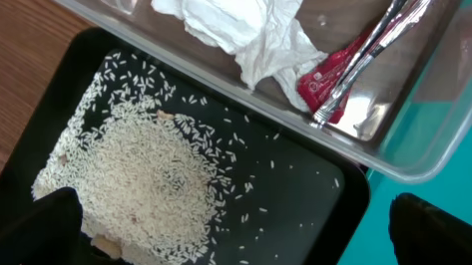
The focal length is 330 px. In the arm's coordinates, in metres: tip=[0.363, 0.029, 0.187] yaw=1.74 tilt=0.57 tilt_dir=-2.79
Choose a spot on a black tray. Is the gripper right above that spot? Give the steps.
Black tray: pixel (299, 196)
Spot straight below the gripper: (261, 152)
Error right in the picture ~ 0.033 m
Error up in the picture ~ -0.037 m
Picture right, in the arm's axes = (cos(yaw), sin(yaw)) = (cos(1.74), sin(1.74)) = (-0.168, 0.986)
Picture up, in the arm's axes = (-sin(yaw), cos(yaw)) = (-0.986, -0.168)
Move = error right * picture right + error up * picture up = 0.033 * (-0.168, 0.986) + (-0.037) * (-0.986, -0.168) = (0.031, 0.039) m
Target = tip + move = (0.363, 0.029) + (0.031, 0.039) = (0.394, 0.068) m
Distance to move = sqrt(0.031**2 + 0.039**2) = 0.050 m
Lined up (within 0.02 m)? 0.050 >= 0.02, so no
